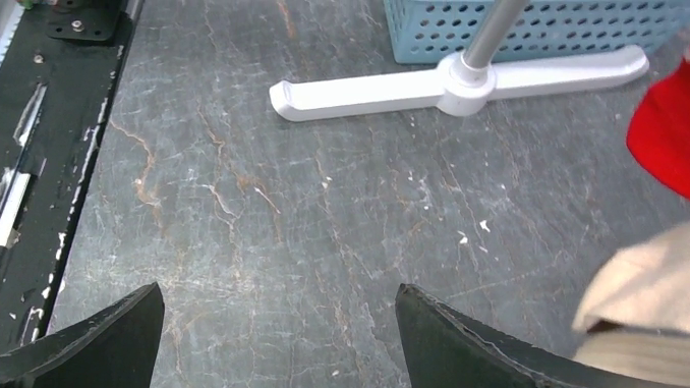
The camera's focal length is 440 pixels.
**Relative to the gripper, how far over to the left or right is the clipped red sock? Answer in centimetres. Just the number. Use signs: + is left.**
-20.3

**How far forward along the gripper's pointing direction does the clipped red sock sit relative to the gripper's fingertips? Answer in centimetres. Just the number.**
10.9

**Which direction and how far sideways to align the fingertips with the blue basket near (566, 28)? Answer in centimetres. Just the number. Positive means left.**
-26.6

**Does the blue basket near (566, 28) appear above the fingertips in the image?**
yes

